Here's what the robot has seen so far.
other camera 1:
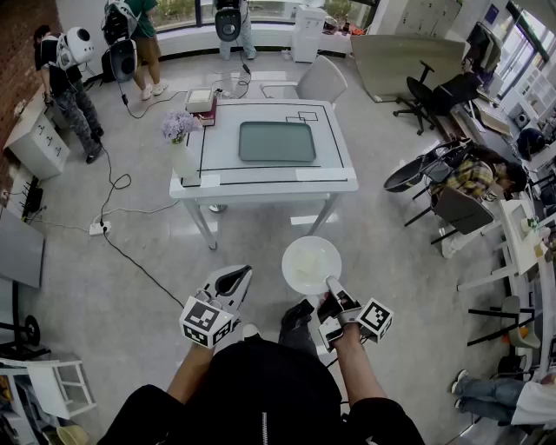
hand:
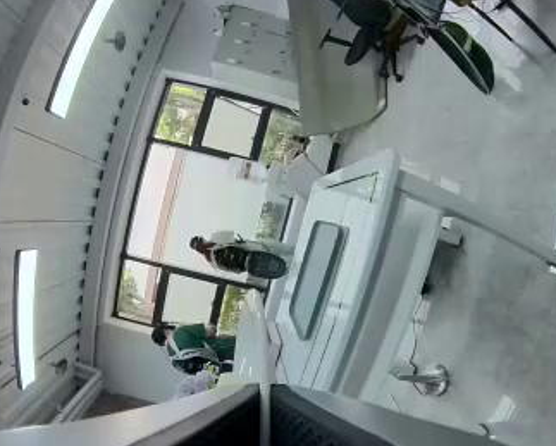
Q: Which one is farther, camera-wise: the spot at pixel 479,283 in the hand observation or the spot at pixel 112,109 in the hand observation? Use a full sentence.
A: When the spot at pixel 479,283 in the hand observation and the spot at pixel 112,109 in the hand observation are compared by camera distance, the farther is the spot at pixel 112,109 in the hand observation.
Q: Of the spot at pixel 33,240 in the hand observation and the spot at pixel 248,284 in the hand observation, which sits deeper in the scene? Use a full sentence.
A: Between the spot at pixel 33,240 in the hand observation and the spot at pixel 248,284 in the hand observation, the object deeper in the scene is the spot at pixel 248,284 in the hand observation.
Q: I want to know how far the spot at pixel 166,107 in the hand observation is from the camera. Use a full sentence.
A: The photo places the spot at pixel 166,107 in the hand observation at a depth of 3.54 metres.
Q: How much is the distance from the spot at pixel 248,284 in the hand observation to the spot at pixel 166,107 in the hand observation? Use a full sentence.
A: The actual distance between the spot at pixel 248,284 in the hand observation and the spot at pixel 166,107 in the hand observation is close to 2.85 metres.
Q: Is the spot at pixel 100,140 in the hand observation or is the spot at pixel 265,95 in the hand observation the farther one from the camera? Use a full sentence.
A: Of the spot at pixel 100,140 in the hand observation and the spot at pixel 265,95 in the hand observation, the more distant from the viewpoint is the spot at pixel 265,95 in the hand observation.
